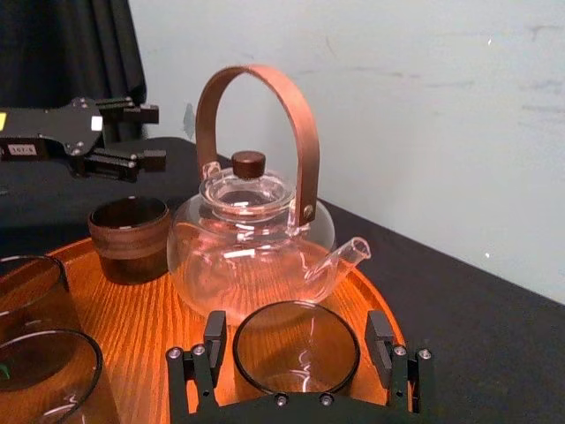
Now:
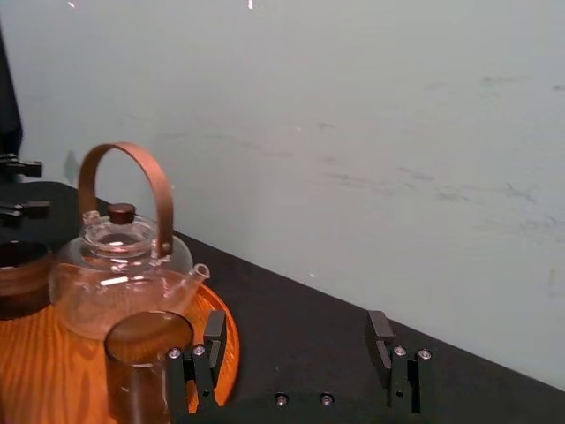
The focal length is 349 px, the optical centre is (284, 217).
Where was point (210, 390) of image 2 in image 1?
on the gripper
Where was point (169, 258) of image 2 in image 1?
[308, 226]
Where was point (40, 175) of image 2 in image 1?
[157, 122]
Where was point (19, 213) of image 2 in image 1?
[135, 164]
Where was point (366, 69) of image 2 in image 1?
out of view
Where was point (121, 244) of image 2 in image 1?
[247, 204]
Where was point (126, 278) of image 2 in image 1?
[254, 251]
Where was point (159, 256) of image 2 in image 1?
[298, 223]
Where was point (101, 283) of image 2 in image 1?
[224, 255]
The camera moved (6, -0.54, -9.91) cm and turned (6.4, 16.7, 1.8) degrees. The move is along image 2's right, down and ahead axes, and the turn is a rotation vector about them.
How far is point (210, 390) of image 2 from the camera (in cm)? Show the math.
In image 1: it moves with the camera, so can't triangulate
Estimated depth ~ 14.1 cm
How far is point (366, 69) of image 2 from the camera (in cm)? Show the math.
In image 1: out of view, so can't triangulate
Estimated depth ~ 40.1 cm
